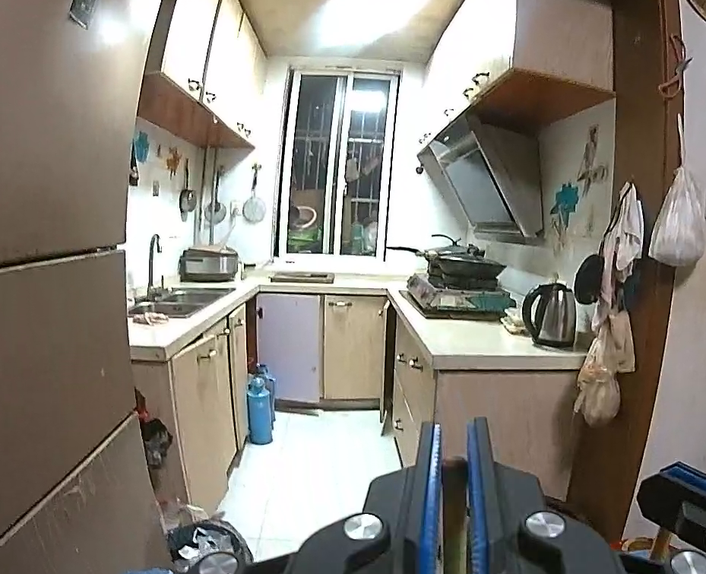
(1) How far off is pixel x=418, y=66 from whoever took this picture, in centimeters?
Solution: 301.2
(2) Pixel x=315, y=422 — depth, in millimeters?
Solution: 2698
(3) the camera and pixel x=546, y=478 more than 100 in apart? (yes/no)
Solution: no
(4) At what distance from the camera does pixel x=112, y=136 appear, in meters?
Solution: 0.776
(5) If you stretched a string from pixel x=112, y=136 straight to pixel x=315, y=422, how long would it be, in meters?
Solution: 2.215
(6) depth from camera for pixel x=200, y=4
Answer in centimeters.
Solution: 155.2
